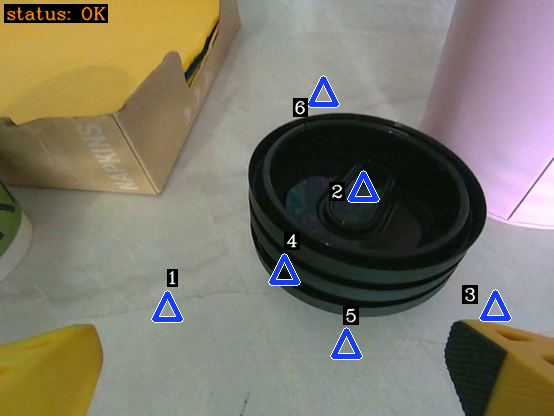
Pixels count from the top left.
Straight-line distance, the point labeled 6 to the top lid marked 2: 4.6 inches.
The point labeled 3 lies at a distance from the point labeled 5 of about 2.6 inches.
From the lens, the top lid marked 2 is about 6.1 inches away.
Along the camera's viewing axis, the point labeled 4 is 5.2 inches out.
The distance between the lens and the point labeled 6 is 9.8 inches.
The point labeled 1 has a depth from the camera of 6.4 inches.
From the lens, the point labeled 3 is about 5.8 inches away.
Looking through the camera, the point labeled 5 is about 5.7 inches away.
